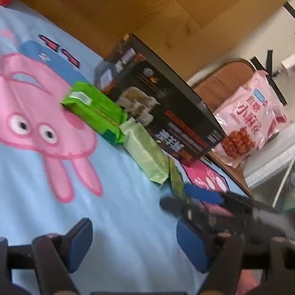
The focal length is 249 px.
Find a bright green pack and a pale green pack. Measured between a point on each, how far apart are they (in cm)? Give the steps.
Bright green pack: pixel (95, 110), depth ≈ 24.3 cm
Pale green pack: pixel (145, 150), depth ≈ 26.4 cm
Gap across the image ≈ 6.4 cm
Depth gap = 26.4 - 24.3 = 2.1 cm
Total distance = √(gap across the image² + depth gap²) = √(6.4² + 2.1²) = 6.7 cm
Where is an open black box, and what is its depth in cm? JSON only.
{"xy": [166, 113], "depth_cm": 31.6}
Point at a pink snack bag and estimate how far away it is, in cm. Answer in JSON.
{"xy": [249, 123], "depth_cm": 52.7}
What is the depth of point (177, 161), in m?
0.373
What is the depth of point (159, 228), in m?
0.236
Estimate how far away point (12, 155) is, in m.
0.154
